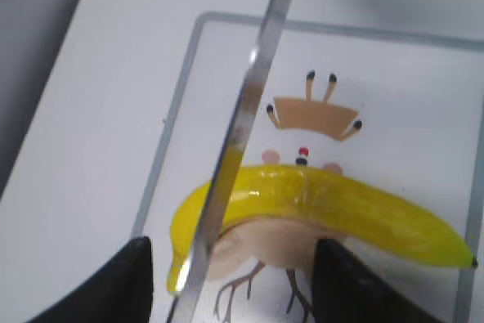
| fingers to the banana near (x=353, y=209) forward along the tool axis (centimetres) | 11.4 |
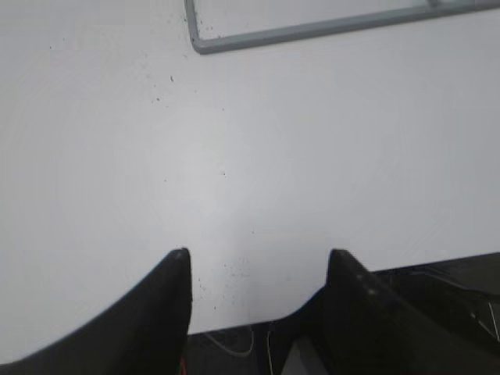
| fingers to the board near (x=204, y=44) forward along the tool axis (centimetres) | 25.8 |
